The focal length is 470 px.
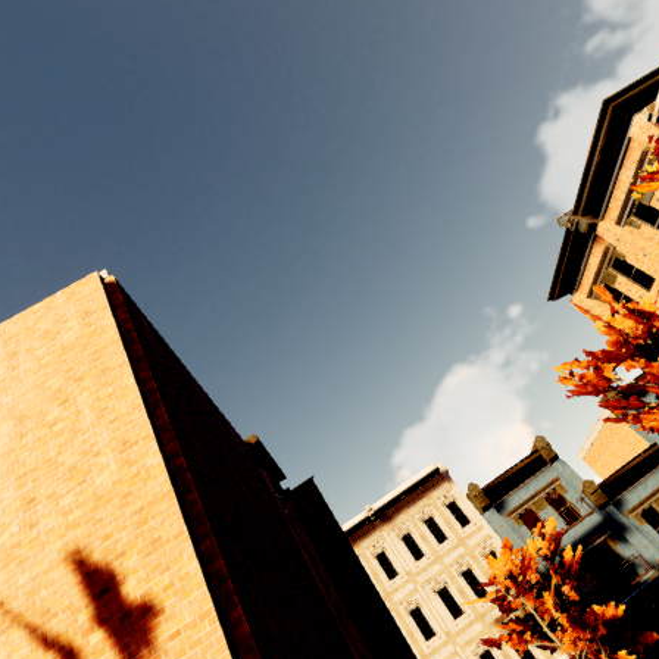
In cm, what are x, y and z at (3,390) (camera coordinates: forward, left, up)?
(595, 437, -80)

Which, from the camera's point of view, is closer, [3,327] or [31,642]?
[31,642]

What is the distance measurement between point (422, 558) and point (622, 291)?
17319mm

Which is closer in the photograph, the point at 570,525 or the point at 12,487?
the point at 12,487

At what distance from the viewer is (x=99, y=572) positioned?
14.9 feet

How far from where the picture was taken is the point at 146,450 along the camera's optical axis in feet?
16.9

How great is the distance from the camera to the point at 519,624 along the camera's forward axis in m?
24.8

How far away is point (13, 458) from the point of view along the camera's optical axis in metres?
5.36

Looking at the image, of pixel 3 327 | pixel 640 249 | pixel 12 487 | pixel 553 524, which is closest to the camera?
pixel 12 487

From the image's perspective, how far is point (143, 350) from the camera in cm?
629

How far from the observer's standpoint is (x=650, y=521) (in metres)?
27.6

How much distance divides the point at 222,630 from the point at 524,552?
23733mm

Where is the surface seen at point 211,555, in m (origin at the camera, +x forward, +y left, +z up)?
(4.69, 1.18, -2.14)

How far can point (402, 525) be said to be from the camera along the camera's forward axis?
29415 mm

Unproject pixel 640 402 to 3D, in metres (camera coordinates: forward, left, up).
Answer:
(17.26, -10.13, -2.25)

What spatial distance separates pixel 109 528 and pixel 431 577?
26511 mm

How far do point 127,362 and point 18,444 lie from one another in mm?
1547

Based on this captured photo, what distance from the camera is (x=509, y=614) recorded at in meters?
24.9

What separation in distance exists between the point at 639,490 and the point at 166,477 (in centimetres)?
3024

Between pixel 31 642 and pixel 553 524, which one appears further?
pixel 553 524

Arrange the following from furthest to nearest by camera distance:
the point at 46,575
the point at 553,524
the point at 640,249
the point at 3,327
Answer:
the point at 553,524
the point at 640,249
the point at 3,327
the point at 46,575

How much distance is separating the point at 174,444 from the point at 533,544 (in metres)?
25.0

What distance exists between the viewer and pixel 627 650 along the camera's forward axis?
79.7 ft
